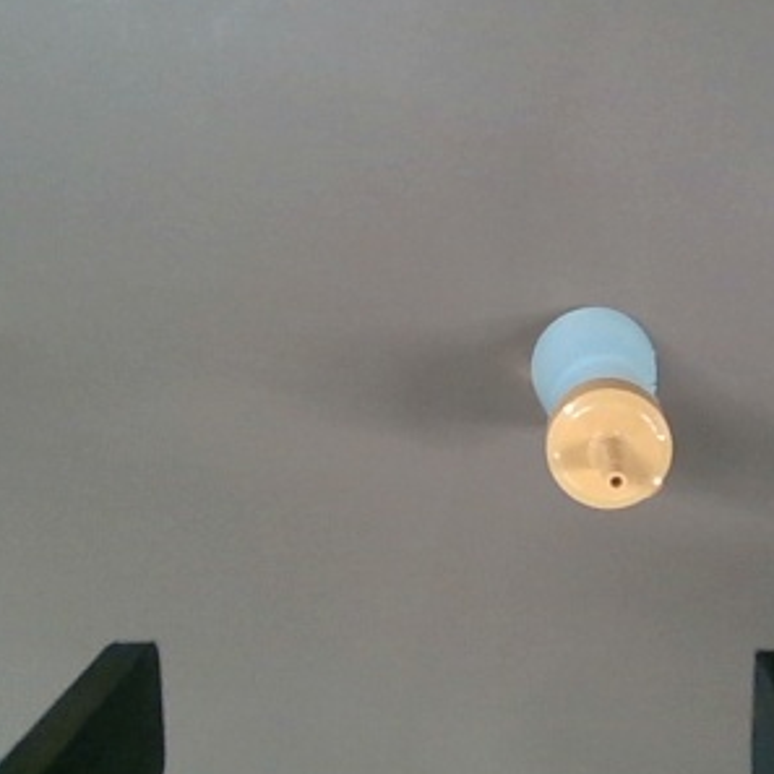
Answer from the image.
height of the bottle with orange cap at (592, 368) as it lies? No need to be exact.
approx. 17 cm
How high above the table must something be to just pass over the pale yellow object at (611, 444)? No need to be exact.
approx. 18 cm
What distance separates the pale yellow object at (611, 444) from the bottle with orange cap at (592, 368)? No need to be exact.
approx. 6 cm
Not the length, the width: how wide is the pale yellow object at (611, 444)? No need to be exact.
approx. 5 cm
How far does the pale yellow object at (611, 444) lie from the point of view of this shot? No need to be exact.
approx. 42 cm
